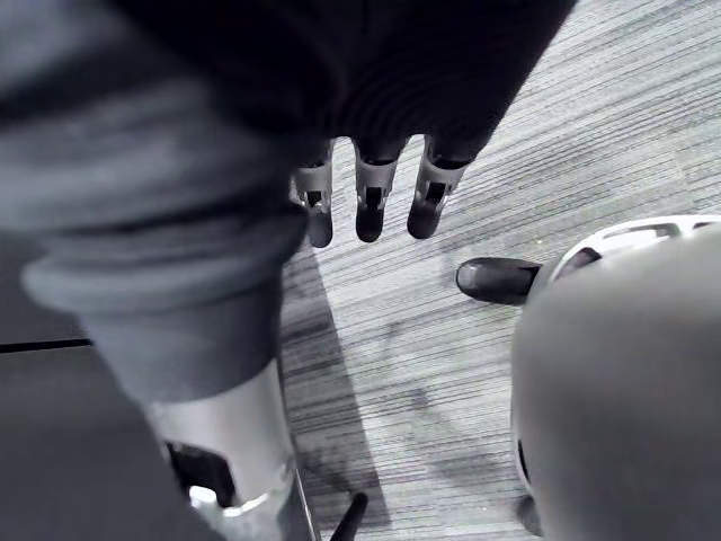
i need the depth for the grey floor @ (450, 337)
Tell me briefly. That's 56.1 cm.
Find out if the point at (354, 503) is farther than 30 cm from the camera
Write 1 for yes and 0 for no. 1
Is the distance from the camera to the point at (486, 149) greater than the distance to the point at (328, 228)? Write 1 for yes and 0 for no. 1
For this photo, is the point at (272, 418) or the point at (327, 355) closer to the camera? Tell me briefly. The point at (272, 418), by the look of it.
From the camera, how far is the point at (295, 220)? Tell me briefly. Looks like 6.1 cm.
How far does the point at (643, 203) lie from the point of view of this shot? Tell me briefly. Around 46.5 cm.
